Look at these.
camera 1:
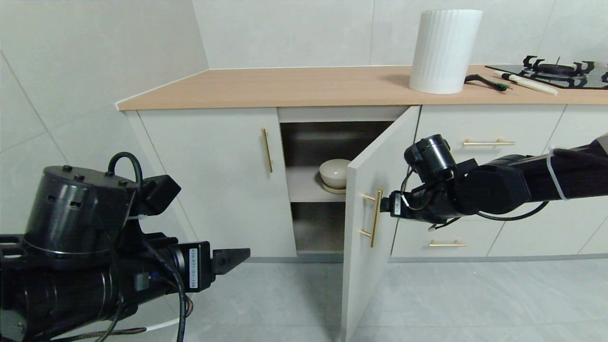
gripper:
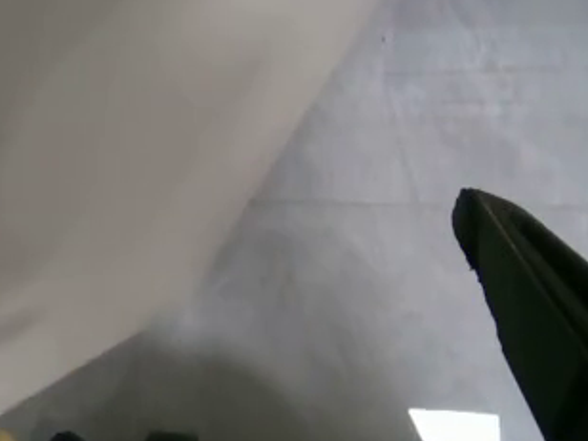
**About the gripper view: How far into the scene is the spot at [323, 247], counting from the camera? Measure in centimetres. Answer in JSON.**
{"result_cm": 76.1}

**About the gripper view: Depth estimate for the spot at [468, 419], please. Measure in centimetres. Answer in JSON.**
{"result_cm": 75.1}

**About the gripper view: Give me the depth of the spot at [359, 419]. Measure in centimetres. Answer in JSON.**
{"result_cm": 75.4}

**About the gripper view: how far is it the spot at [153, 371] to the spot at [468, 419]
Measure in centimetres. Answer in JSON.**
{"result_cm": 36.7}

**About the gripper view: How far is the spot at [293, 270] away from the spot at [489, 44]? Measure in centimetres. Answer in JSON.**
{"result_cm": 33.9}

